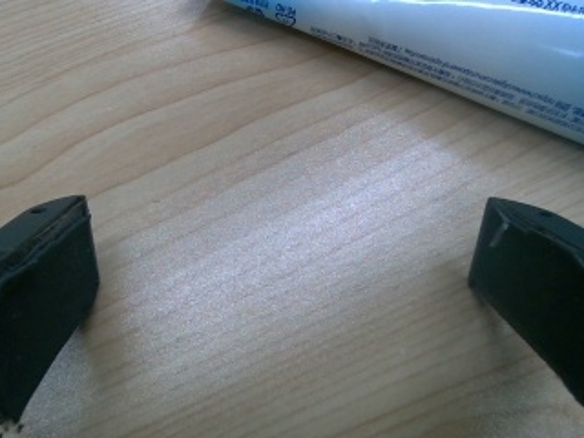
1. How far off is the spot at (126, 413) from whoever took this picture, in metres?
0.085 m
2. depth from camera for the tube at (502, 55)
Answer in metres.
0.108 m
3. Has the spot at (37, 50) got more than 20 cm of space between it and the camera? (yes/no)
no
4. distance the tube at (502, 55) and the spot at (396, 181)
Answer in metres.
0.042 m
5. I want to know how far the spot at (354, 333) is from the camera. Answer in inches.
3.9 in
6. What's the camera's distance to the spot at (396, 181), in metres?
0.117 m
